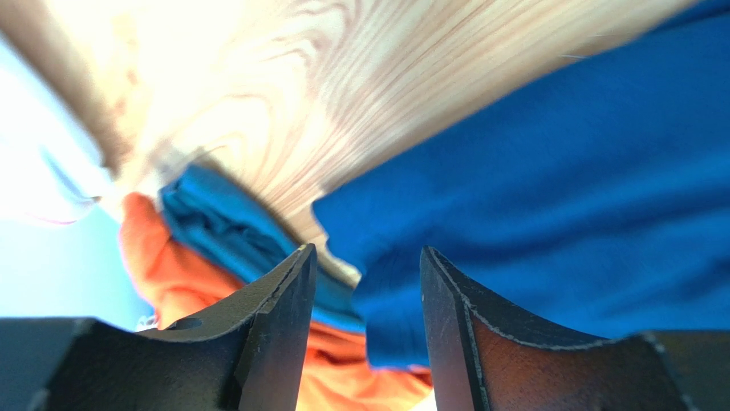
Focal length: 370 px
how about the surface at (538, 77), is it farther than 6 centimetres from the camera Yes
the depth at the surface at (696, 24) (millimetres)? Approx. 106 millimetres
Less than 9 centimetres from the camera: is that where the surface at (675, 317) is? No
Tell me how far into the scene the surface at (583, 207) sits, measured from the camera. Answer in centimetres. Approx. 14.6 centimetres
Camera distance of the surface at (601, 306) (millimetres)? Approx. 158 millimetres
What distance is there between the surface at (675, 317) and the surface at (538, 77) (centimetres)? Approx. 11.7 centimetres
